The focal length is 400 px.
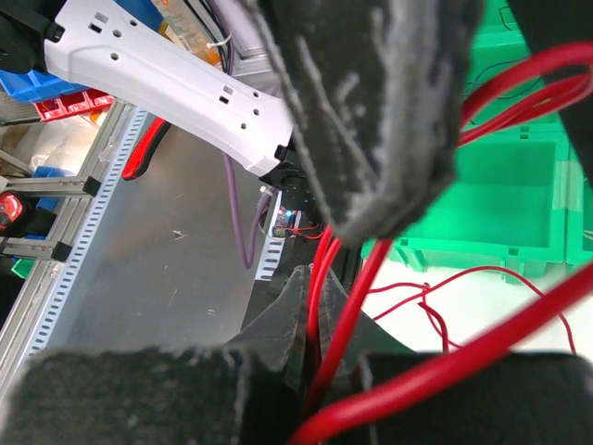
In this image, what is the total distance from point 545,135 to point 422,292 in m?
0.186

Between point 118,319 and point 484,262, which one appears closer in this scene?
point 484,262

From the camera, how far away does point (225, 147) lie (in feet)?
1.278

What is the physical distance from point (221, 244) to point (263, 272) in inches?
3.37

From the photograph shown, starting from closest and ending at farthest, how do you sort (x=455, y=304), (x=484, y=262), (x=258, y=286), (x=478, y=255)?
(x=478, y=255)
(x=484, y=262)
(x=455, y=304)
(x=258, y=286)

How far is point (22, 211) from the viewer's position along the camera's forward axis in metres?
0.765

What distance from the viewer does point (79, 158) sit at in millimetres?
2220

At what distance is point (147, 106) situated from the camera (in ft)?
1.156

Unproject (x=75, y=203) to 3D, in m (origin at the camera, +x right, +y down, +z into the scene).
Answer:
(-0.400, -0.034, 0.744)

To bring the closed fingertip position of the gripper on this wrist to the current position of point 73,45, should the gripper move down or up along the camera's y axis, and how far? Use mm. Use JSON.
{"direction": "up", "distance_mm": 151}

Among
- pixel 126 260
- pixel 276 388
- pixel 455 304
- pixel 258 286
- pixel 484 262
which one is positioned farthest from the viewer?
pixel 126 260

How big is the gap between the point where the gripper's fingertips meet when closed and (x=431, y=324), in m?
0.285

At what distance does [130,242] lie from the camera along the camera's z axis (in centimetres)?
63.4

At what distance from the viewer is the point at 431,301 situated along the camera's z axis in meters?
0.400

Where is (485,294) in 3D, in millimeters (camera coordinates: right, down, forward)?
(185, 70, 380)

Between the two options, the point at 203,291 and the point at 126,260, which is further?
the point at 126,260

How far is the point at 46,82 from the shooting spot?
105.1cm

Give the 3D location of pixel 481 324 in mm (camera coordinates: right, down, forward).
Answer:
(177, 97, 370)

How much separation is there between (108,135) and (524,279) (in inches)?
29.51

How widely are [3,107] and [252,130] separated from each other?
10.251 feet

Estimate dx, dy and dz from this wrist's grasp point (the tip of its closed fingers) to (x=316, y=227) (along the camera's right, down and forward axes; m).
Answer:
(0.018, -0.013, 0.339)

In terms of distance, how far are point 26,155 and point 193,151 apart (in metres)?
2.396

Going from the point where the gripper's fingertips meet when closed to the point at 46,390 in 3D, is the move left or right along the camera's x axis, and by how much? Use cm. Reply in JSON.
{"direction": "left", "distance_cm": 2.6}

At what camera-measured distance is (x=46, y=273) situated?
691 mm

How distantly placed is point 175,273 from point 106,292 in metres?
0.128

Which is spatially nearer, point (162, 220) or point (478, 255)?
point (478, 255)

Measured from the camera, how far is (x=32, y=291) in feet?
2.248
